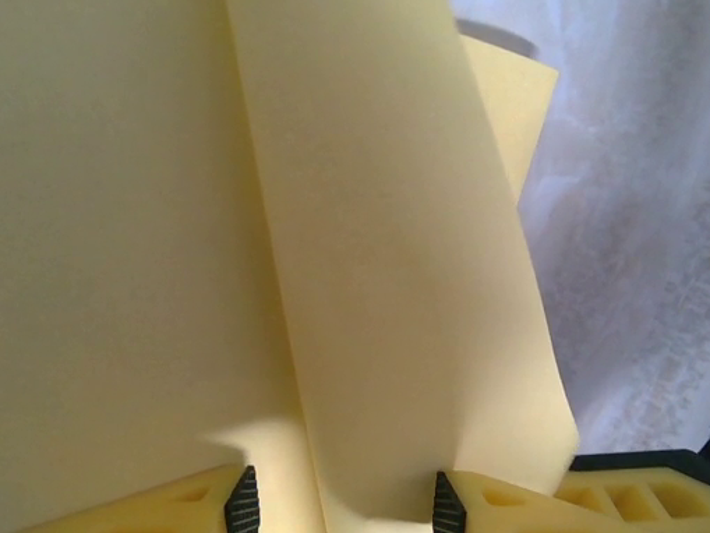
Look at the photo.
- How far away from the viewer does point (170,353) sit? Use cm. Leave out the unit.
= 7
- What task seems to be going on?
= The gripper seems to be folding or handling a sheet of paper.
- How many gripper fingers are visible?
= Two
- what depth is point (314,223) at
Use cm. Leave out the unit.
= 8
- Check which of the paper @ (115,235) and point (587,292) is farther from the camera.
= point (587,292)
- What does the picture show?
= A close-up of pale yellow paper, partly folded over, on a whitish patterned surface, with yellow gripper fingers at the bottom edge.
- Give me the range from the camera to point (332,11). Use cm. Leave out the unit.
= 7
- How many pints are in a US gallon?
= Eight pints
